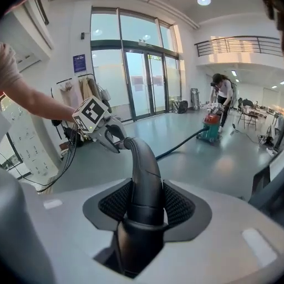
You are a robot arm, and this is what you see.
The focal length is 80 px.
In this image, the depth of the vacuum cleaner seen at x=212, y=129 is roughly 102 cm.
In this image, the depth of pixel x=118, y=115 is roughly 251 cm.
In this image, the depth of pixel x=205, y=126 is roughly 106 cm.
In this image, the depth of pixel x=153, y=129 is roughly 195 cm.
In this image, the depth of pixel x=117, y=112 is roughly 246 cm.
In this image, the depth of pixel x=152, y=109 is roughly 292 cm.
